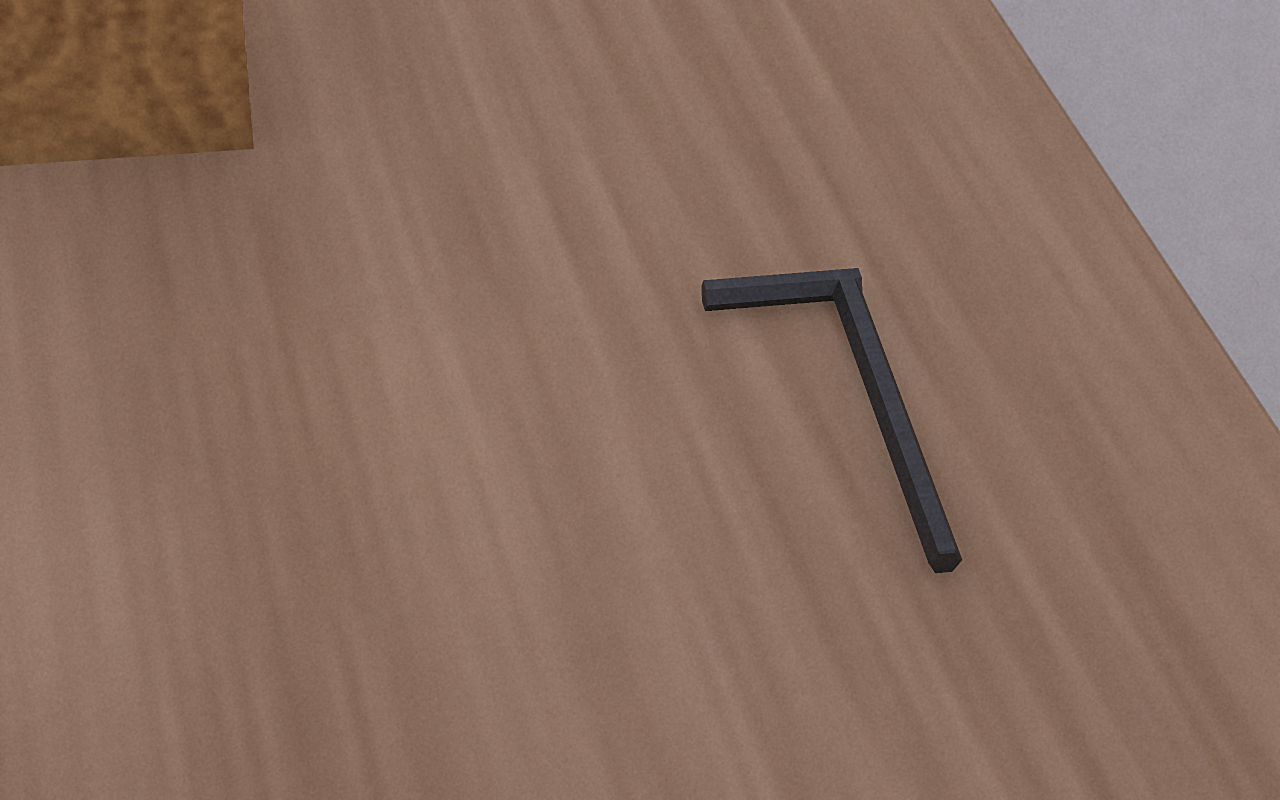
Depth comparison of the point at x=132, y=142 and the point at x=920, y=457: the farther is the point at x=132, y=142.
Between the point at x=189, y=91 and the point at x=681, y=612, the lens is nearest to the point at x=681, y=612.
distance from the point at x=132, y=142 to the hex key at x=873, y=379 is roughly 12.9 centimeters
